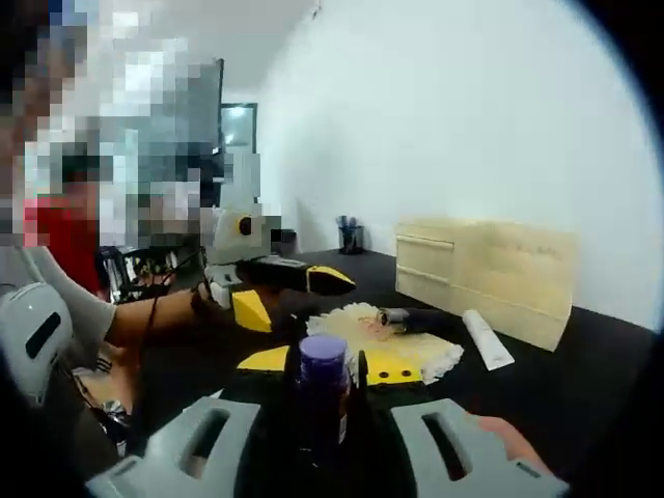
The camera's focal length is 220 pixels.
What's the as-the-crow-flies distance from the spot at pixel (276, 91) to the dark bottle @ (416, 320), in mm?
Roughly 2079 millimeters.
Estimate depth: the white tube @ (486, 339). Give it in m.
Close to 0.215 meters.
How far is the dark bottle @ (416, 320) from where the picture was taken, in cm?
24.9 centimeters, roughly.
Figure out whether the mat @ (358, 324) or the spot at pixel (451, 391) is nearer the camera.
Closer: the spot at pixel (451, 391)
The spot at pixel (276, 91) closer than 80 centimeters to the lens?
nope
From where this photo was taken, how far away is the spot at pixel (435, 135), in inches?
About 19.8 inches.
